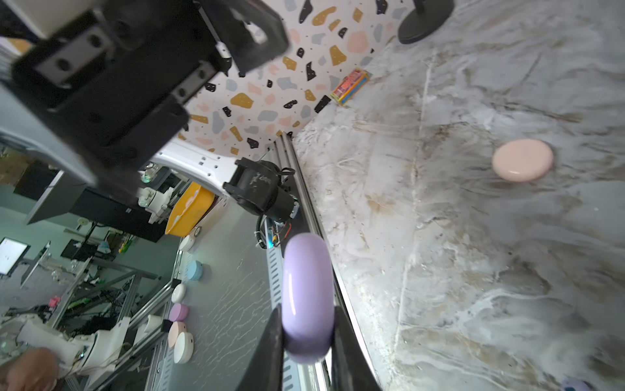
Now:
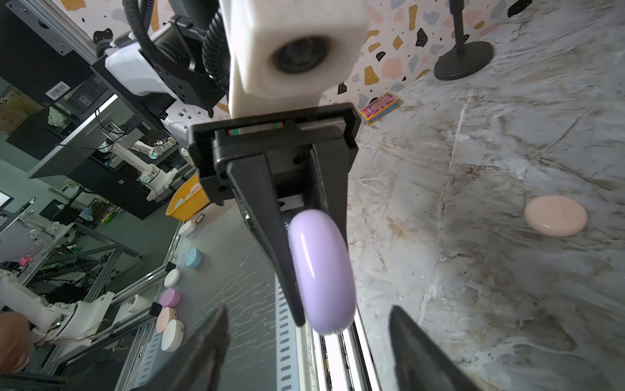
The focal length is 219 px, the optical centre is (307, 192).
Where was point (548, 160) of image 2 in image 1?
[513, 103]
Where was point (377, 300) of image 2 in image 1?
[362, 278]
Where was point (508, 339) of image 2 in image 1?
[486, 293]
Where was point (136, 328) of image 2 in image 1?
[153, 346]
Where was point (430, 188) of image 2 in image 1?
[402, 157]
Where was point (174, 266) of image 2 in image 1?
[179, 281]
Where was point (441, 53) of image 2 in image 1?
[404, 16]
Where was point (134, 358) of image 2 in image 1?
[154, 375]
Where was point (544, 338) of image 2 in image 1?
[520, 285]
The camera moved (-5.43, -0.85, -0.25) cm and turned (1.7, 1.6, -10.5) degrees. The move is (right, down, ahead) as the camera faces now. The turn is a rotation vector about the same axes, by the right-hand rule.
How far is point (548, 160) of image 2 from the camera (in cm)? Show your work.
Match in image 1: (513, 103)
Lens distortion: small
Without the rotation = (513, 103) rotated by (-1.7, -1.6, 10.5) degrees = (512, 150)
Shift in x = 512 − 548 = -36 px
Pixels from centre = 512 − 307 = 205 px
Depth = (focal length × move right − pixels from centre × move ahead) ÷ shift = (219 × (-5.43) − 205 × (-0.25)) ÷ (-36) = (-1189.17 − (-51.25)) ÷ (-36) = -1137.92 ÷ (-36) = 31.6 cm
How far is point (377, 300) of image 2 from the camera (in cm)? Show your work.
Match in image 1: (362, 278)
Lens distortion: small, but non-square pixels can throw off triangulation
Depth by eye ≈ 31.7 cm
